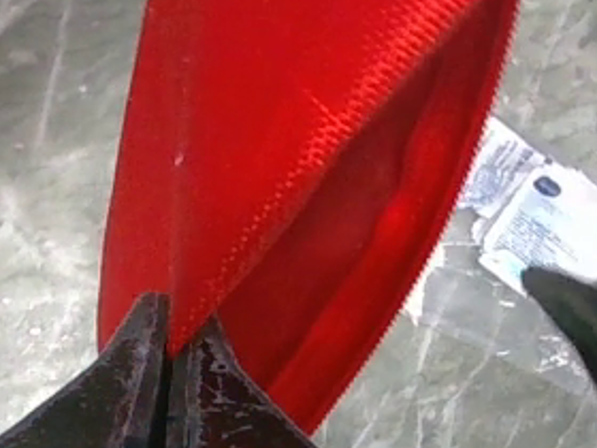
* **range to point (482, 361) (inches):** 14.1
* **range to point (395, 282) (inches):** 6.2
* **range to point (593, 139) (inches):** 13.9
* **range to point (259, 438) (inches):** 3.3
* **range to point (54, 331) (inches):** 11.9
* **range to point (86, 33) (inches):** 11.2
